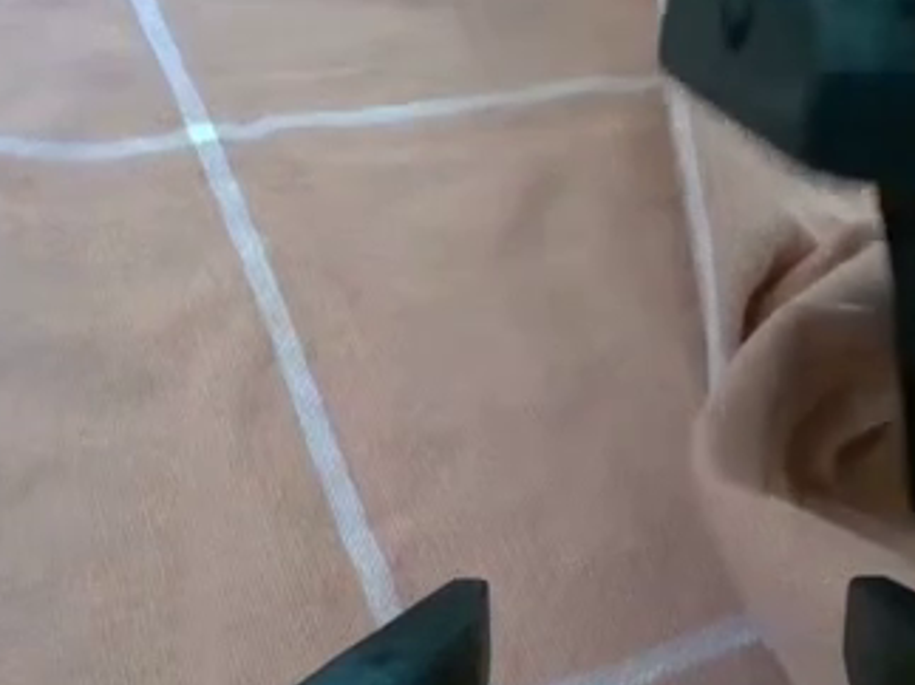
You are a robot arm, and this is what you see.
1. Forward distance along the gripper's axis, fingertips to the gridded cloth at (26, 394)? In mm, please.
about 83 millimeters
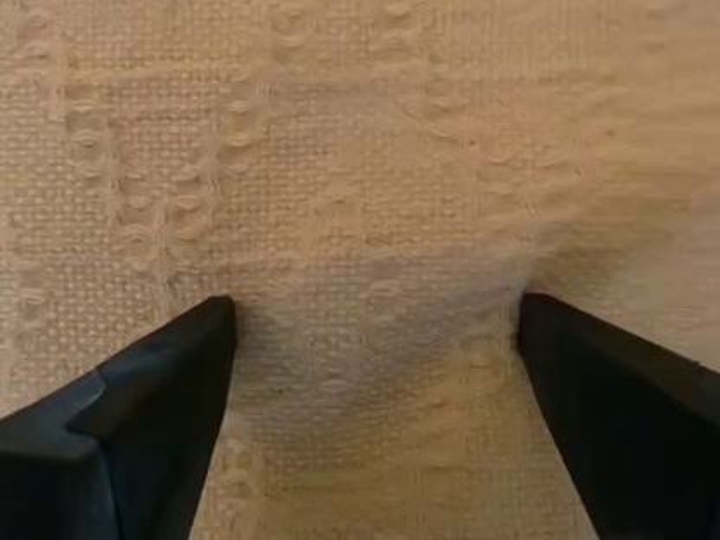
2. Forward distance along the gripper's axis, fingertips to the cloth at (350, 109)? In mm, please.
about 6 millimeters
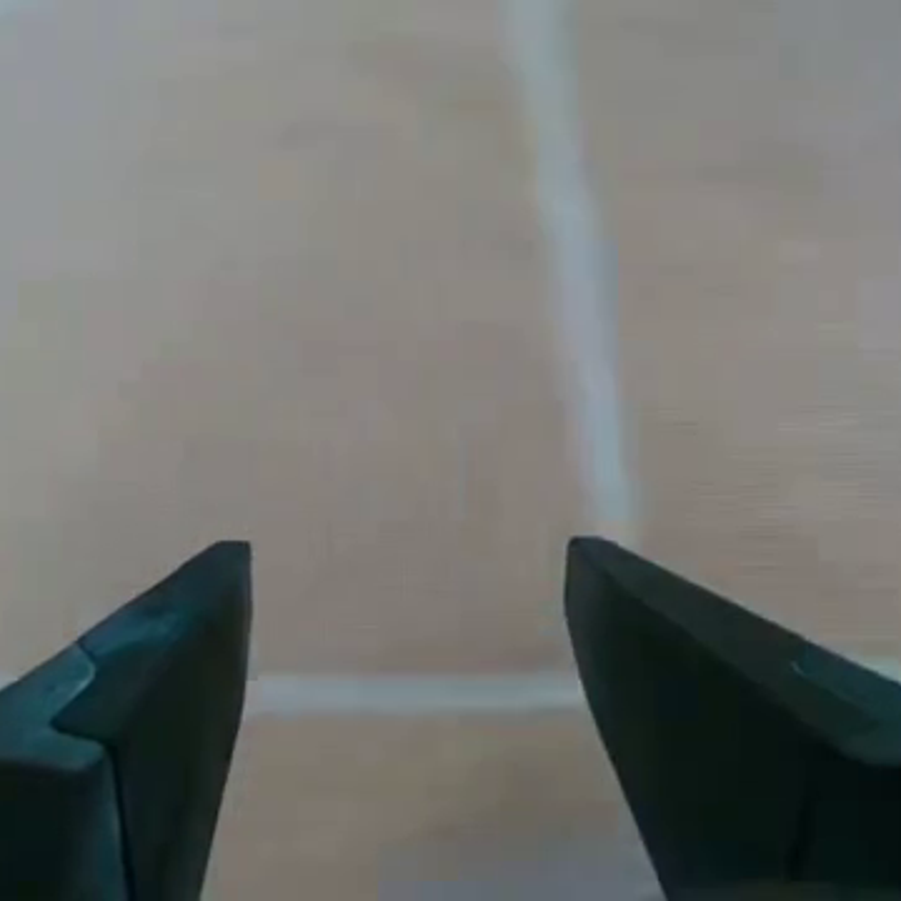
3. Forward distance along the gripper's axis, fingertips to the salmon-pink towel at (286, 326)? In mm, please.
about 67 millimeters
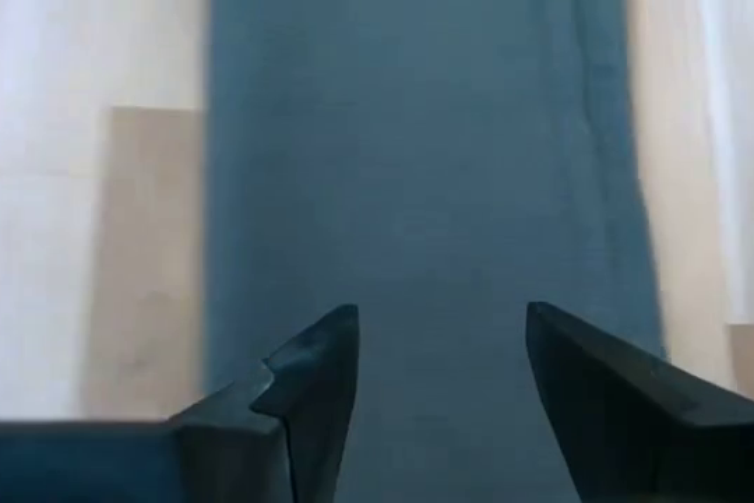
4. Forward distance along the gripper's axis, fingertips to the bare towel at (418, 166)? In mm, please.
about 92 millimeters
